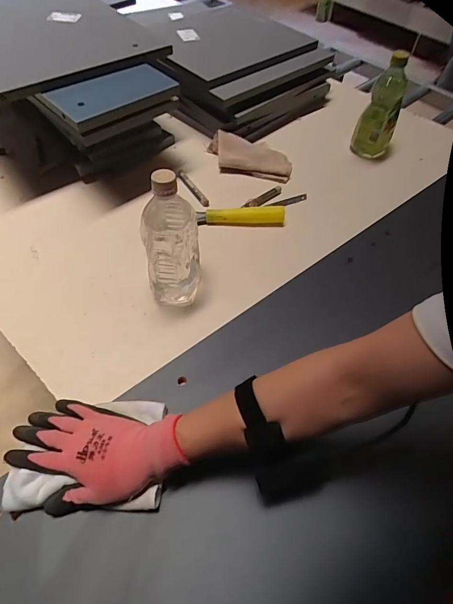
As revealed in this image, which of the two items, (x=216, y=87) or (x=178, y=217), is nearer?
(x=178, y=217)

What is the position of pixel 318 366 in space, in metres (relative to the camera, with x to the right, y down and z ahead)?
(0.084, 0.059, 0.346)

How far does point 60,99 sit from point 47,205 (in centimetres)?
17.9

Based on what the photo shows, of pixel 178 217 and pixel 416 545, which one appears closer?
pixel 416 545

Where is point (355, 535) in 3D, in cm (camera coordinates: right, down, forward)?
(13.6, 24.6, 39.7)

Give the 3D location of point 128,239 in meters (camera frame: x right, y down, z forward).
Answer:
(-0.170, -0.109, 0.657)

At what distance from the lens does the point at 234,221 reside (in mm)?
686

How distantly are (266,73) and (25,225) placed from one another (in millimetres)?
603

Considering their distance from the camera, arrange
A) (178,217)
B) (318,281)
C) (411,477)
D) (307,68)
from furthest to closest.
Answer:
(307,68) > (318,281) > (178,217) > (411,477)

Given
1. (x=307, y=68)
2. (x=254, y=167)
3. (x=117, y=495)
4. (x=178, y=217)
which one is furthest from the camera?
(x=307, y=68)

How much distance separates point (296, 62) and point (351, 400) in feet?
2.79

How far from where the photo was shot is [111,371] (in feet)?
1.71

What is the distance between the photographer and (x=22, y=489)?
1.244ft

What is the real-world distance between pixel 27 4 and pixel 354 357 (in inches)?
39.96

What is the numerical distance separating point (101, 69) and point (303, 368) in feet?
2.07

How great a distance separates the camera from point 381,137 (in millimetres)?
816

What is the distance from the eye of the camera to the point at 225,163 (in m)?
0.78

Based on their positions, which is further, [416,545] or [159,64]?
[159,64]

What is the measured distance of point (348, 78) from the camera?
239.6cm

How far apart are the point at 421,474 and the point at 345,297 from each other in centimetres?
26.8

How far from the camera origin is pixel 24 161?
0.78 metres

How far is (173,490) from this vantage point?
407 mm

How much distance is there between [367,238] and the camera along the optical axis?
0.67 m
